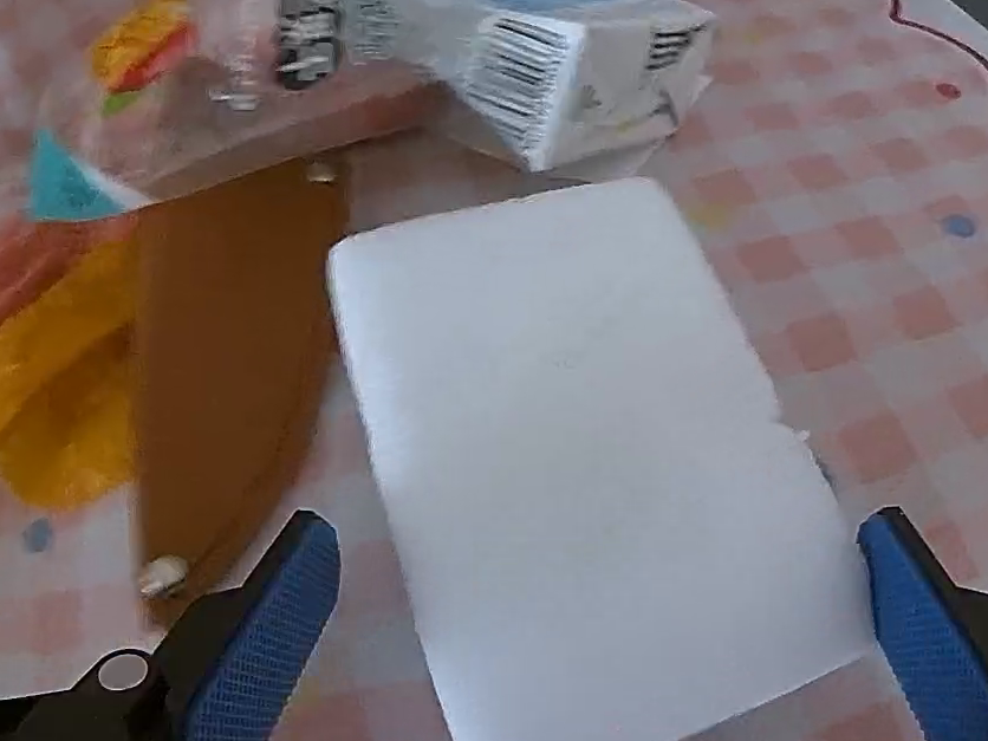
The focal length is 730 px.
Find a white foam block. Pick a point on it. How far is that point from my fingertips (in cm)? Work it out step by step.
Where the fingertips would meet: at (588, 517), depth ≈ 13.1 cm
White foam block: at (632, 559), depth ≈ 10.5 cm
Ahead = object depth - fingertip depth = 10.5 - 13.1 = -2.6 cm
Right of the fingertips ≈ 0.7 cm
Down from the fingertips ≈ 0.0 cm
Straight-line distance = √(ahead² + right² + down²) = √((-2.6)² + 0.7² + 0.0²) = 2.7 cm
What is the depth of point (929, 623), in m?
0.084
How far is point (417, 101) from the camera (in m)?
0.175
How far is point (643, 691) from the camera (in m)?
0.097
